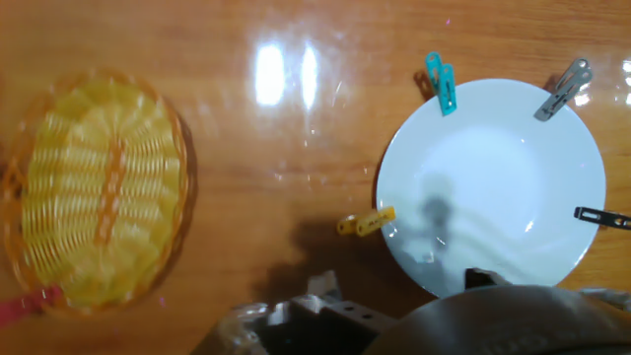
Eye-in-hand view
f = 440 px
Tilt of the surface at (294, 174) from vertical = 90°
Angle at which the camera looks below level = 86°
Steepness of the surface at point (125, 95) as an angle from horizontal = 46°
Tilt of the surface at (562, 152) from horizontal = 35°
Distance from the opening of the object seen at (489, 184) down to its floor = 0.030 m
